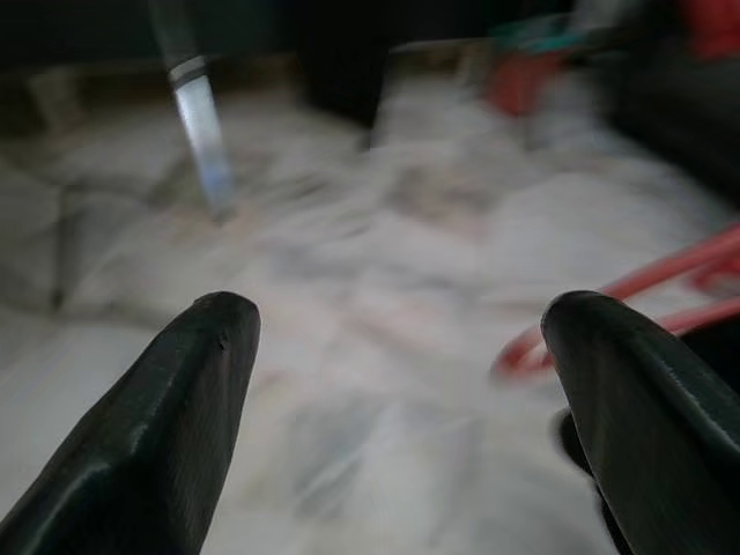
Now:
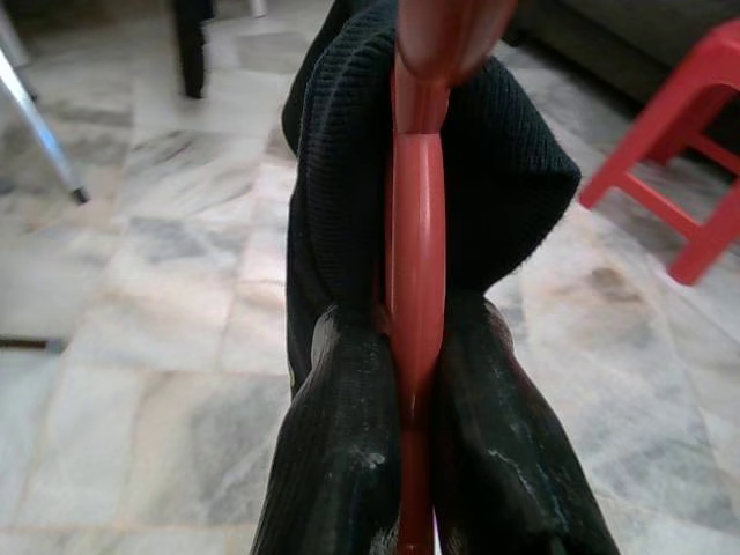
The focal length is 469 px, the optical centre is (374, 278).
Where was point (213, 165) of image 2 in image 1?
[336, 208]
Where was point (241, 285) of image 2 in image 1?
[349, 309]
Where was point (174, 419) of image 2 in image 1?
[276, 415]
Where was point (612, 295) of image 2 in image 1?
hidden
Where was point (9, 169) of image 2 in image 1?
[172, 190]
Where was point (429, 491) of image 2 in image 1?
on the gripper
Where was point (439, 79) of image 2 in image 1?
out of view
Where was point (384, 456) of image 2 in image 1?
on the gripper
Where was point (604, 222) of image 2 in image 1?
[710, 306]
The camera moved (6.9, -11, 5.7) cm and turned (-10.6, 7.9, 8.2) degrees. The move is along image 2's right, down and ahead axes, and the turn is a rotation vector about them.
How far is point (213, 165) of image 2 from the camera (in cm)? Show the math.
Match in image 1: (336, 208)
Lens distortion: small
With the camera's turn undone = (336, 208) rotated by (10.6, -7.9, -8.2) degrees = (250, 125)
Parallax in y = 125 - 165 = -40 px
Pixels from centre = 125 - 278 = -153 px
Depth = (focal length * move down - pixels from centre * move ahead) / parallax = (469 * (-11) - (-153) * 5.7) / (-40) = (-5159 - (-872.1)) / (-40) = -4286.9 / (-40) = 107.2 cm
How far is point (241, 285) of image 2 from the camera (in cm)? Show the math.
Match in image 1: (349, 309)
Lens distortion: small
With the camera's turn undone = (349, 309) rotated by (10.6, -7.9, -8.2) degrees = (282, 230)
Parallax in y = 230 - 285 = -55 px
Pixels from centre = 230 - 278 = -48 px
Depth = (focal length * move down - pixels from centre * move ahead) / parallax = (469 * (-11) - (-48) * 5.7) / (-55) = (-5159 - (-273.6)) / (-55) = -4885.4 / (-55) = 88.8 cm
